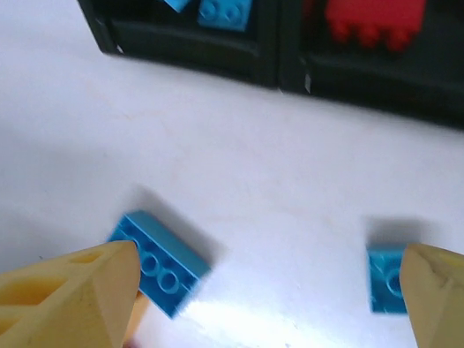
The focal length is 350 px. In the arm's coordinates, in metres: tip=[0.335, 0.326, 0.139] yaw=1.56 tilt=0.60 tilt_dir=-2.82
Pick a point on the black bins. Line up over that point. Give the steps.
Black bins: at (198, 56)
Going straight down, the gripper lands at: (313, 210)
Gap right in the picture ≈ -0.062 m
Gap up in the picture ≈ 0.089 m
Picture right, in the arm's axes = (cos(yaw), sin(yaw)) = (cos(1.56), sin(1.56)) = (0.011, 1.000)
Picture up, in the arm's axes = (-sin(yaw), cos(yaw)) = (-1.000, 0.011)
Move = gap right × picture right + gap up × picture up = -0.062 × (0.011, 1.000) + 0.089 × (-1.000, 0.011) = (-0.090, -0.061) m
New position = tip + move = (0.335, 0.326) + (-0.090, -0.061) = (0.245, 0.265) m
Length of the move = √((-0.090)² + (-0.061)²) = 0.109 m
Lined up before the move (within 0.02 m)? 0.109 ≥ 0.02, so no
